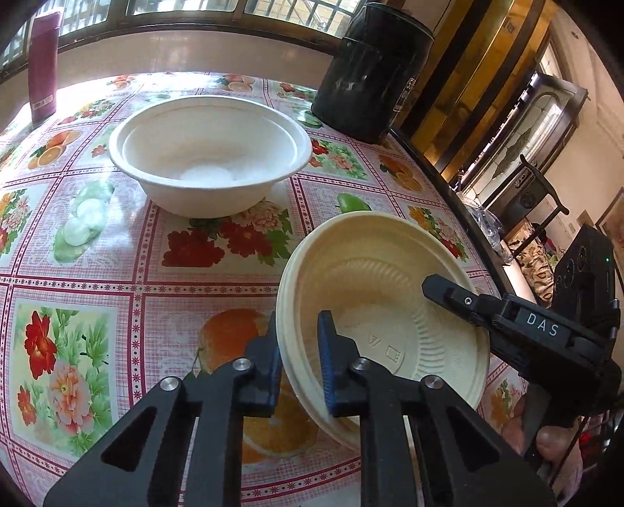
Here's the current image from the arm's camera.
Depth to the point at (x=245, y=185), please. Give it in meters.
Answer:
0.12 m
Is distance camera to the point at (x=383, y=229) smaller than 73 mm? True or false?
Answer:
False
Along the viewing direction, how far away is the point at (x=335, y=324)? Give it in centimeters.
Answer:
15 cm
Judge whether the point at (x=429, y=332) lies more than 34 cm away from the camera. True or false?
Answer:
False
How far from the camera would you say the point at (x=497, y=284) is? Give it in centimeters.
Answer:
26 cm
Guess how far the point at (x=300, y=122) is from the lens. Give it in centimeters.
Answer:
32 cm
